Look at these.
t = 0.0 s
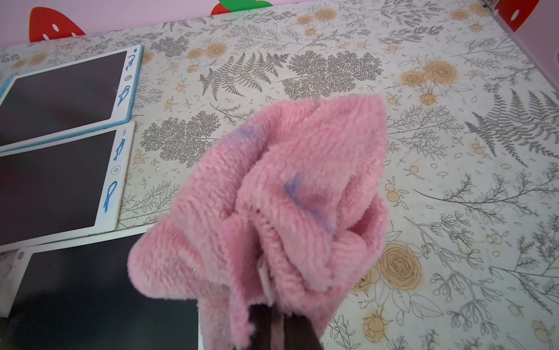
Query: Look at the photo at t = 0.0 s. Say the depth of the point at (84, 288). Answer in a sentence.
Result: The distance from the camera to the point at (84, 288) is 203 mm.
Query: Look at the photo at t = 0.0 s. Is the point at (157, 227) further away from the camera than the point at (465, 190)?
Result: No.
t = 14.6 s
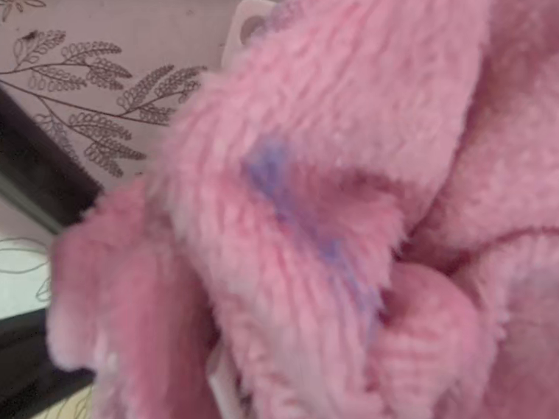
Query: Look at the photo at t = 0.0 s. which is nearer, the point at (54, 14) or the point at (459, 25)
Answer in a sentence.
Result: When the point at (54, 14) and the point at (459, 25) are compared by distance to the camera, the closer is the point at (459, 25).
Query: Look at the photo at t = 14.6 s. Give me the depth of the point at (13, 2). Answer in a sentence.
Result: The camera sees the point at (13, 2) at a depth of 146 mm.
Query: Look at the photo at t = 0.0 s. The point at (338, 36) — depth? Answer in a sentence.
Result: The point at (338, 36) is at a depth of 368 mm.
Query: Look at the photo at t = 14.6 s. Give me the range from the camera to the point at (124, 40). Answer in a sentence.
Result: The estimated depth of the point at (124, 40) from the camera is 138 mm.
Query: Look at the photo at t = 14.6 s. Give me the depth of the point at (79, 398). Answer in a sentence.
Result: The point at (79, 398) sits 126 mm from the camera.
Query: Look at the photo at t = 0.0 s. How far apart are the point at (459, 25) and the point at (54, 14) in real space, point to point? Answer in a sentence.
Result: The segment joining the point at (459, 25) and the point at (54, 14) has a length of 813 mm.
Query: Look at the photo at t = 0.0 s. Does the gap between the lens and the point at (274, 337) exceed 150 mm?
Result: No.
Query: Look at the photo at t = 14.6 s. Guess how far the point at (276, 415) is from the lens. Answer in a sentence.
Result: The point at (276, 415) has a depth from the camera of 71 mm.
